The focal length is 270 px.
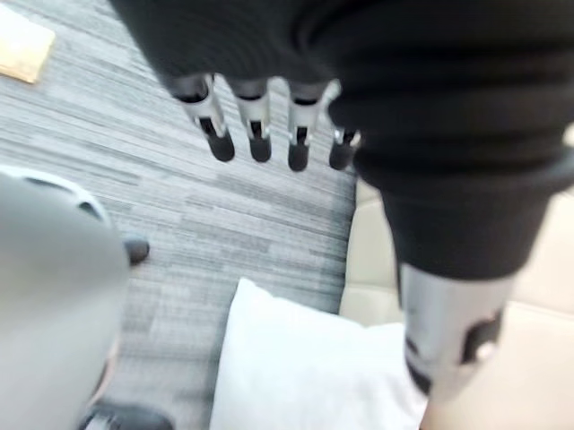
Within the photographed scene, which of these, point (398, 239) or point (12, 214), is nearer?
point (398, 239)

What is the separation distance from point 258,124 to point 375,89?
113 mm

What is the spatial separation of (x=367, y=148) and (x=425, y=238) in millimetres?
25

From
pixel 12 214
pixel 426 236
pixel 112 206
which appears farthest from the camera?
pixel 112 206

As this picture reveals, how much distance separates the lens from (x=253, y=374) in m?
0.425

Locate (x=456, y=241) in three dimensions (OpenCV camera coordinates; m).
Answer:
(0.036, 0.004, 0.060)

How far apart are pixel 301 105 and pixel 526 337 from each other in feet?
1.172

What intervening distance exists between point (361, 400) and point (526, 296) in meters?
0.222

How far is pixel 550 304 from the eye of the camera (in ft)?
1.009

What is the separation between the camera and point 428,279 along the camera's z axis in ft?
0.226

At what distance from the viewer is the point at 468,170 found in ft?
0.156

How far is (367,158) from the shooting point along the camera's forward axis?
0.205 ft

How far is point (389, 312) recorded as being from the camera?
0.453 metres

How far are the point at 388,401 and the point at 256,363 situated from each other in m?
0.217

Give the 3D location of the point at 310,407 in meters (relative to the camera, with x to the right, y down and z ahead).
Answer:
(0.020, 0.226, 0.334)

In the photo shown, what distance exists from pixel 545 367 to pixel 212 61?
42.4 centimetres

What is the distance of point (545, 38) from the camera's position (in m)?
0.038

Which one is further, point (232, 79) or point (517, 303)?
point (517, 303)

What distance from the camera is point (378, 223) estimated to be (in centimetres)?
59.9

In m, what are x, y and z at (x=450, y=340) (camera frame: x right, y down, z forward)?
(0.044, 0.033, 0.076)

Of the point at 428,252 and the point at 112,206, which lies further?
the point at 112,206

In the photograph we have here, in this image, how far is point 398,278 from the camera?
0.262 ft

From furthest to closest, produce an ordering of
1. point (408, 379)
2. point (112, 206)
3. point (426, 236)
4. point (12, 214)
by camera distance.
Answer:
1. point (112, 206)
2. point (408, 379)
3. point (12, 214)
4. point (426, 236)
